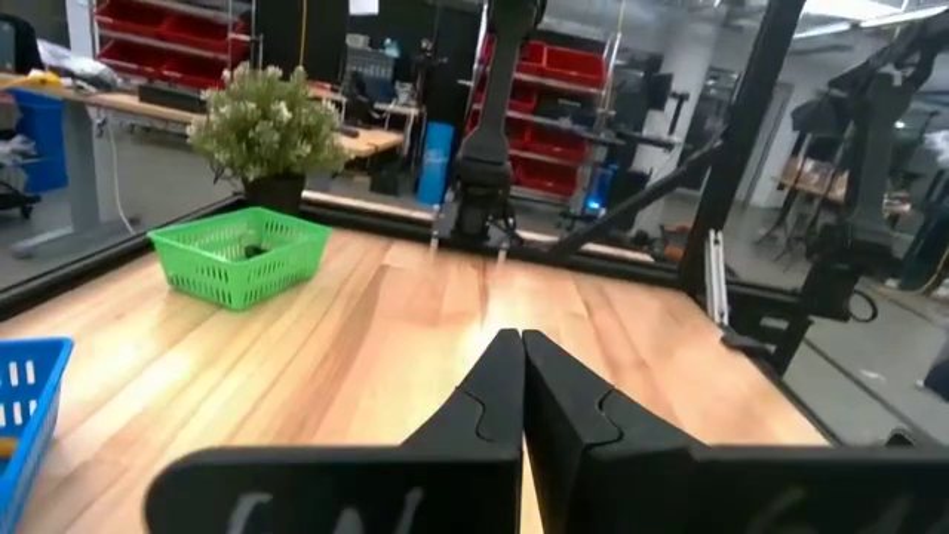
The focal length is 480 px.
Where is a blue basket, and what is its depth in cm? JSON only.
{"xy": [34, 358], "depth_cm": 28.1}
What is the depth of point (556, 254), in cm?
77.5
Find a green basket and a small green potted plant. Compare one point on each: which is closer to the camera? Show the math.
Green basket: at (212, 272), depth ≈ 44.8 cm
Small green potted plant: at (264, 134), depth ≈ 60.3 cm
Compare the depths: 44.8 < 60.3
Closer to the camera: green basket
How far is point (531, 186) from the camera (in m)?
4.87
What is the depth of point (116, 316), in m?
0.42
